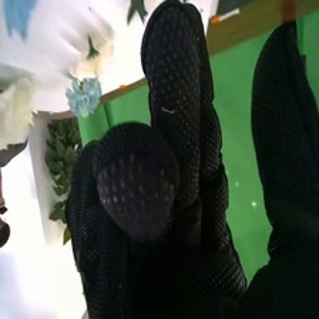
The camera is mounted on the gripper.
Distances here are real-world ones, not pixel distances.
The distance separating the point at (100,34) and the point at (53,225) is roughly 3044 millimetres.
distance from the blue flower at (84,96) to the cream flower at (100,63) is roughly 51 millimetres
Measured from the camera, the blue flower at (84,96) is 203 millimetres away.
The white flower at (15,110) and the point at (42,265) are 3005 millimetres apart.
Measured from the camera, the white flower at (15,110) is 171 millimetres away.
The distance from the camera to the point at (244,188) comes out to 1149 millimetres.
